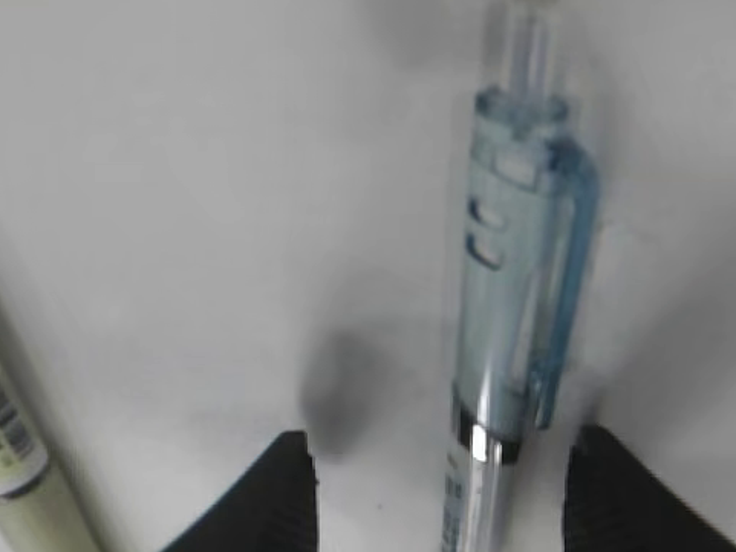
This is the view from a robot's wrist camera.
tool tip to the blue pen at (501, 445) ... 0.015 metres.
